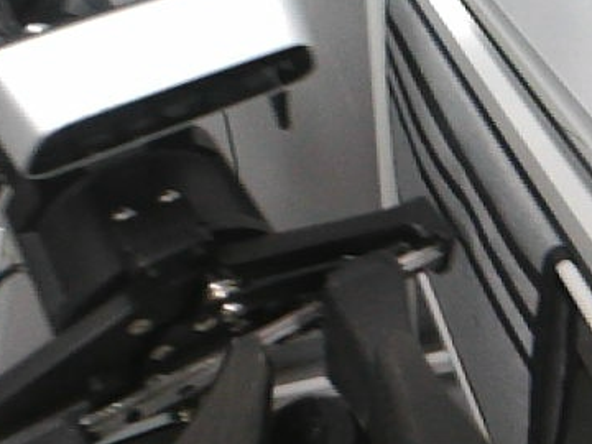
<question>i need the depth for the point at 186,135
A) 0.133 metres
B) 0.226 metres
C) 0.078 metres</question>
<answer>B</answer>
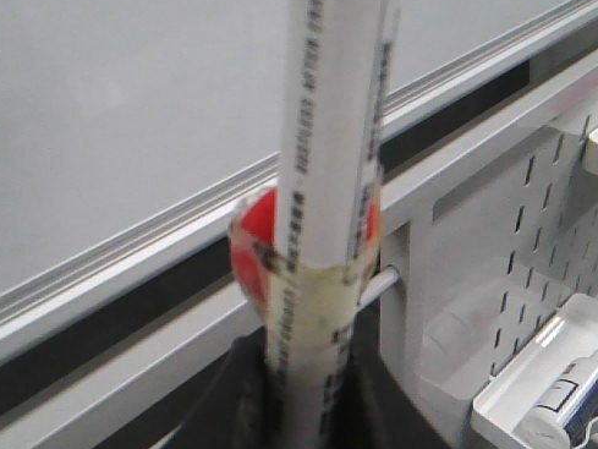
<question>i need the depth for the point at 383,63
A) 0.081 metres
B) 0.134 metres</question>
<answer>A</answer>
